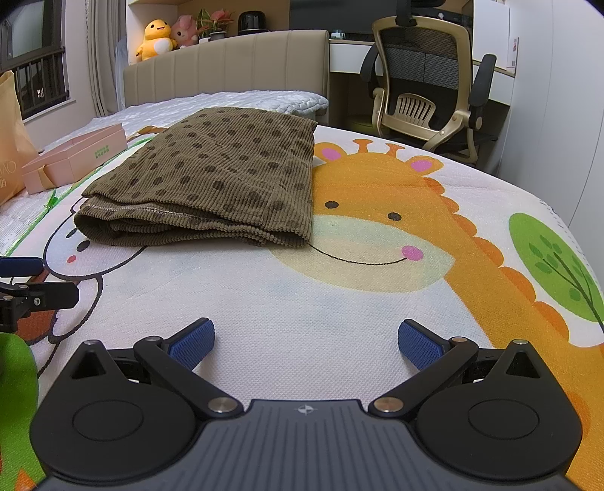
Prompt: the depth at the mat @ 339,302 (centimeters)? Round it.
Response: 17 cm.

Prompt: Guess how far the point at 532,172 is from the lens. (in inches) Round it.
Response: 31 in.

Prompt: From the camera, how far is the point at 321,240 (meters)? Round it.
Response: 0.22 m.

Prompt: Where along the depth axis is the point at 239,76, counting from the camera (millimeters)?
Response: 1216 mm.

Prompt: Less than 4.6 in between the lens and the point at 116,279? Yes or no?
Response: No.

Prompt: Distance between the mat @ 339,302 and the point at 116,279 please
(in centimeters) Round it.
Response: 17 cm.

